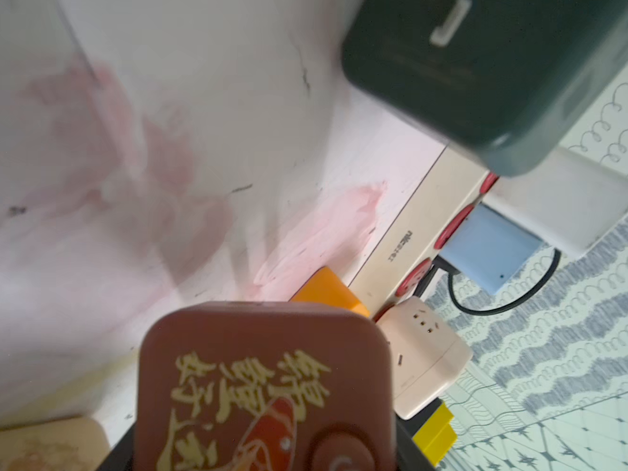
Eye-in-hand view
**Estimate the camera's range to the point at x=371, y=247. Answer in millimeters. Tell me briefly.**
About 238 mm from the camera.

**So how far away from us is the point at x=593, y=54 in this picture? Answer in millimeters. Tell me briefly.**
Looks like 77 mm.

**Work out how far the point at x=16, y=82 is from the camera's viewpoint. Answer in millimeters. Tell me briefly.**
Close to 49 mm.

**What's the range from the camera to the point at x=324, y=16? Answer in millimeters. Answer in a sentence.**
It's about 92 mm away.

